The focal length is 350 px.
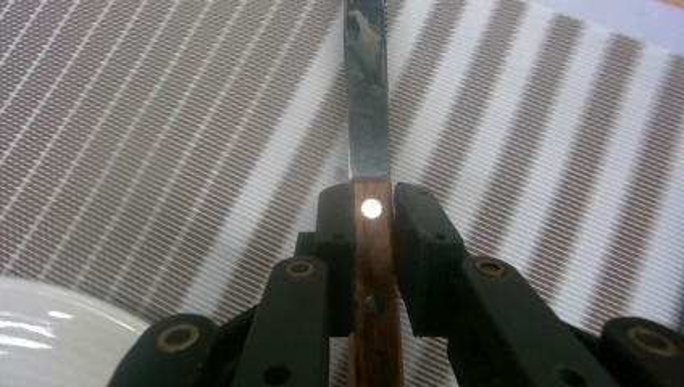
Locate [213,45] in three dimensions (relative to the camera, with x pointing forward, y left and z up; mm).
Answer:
(139, 51, 59)

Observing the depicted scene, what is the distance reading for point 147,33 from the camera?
14.2 centimetres

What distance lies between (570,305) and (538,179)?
4.4 centimetres

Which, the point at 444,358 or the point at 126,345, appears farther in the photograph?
the point at 444,358

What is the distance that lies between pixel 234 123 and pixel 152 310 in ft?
0.235

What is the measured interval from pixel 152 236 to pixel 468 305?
0.108 meters

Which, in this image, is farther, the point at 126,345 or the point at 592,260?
the point at 592,260

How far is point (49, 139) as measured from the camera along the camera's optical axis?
0.133 metres

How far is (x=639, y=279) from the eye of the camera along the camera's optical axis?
0.386 feet

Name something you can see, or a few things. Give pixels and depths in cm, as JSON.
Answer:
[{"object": "striped placemat", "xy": [162, 121], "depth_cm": 13.3}, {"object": "knife", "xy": [370, 218], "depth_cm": 9.3}]

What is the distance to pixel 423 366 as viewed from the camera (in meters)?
0.112

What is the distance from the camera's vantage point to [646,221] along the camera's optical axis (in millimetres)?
121

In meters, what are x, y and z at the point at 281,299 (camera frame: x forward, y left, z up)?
(0.062, 0.011, -0.019)

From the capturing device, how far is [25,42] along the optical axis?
5.60 inches

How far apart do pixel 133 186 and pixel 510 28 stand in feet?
0.514

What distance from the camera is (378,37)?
10.1 cm

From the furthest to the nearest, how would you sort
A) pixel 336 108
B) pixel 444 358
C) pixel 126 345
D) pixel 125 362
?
1. pixel 336 108
2. pixel 444 358
3. pixel 126 345
4. pixel 125 362

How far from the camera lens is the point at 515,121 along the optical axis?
0.425 ft
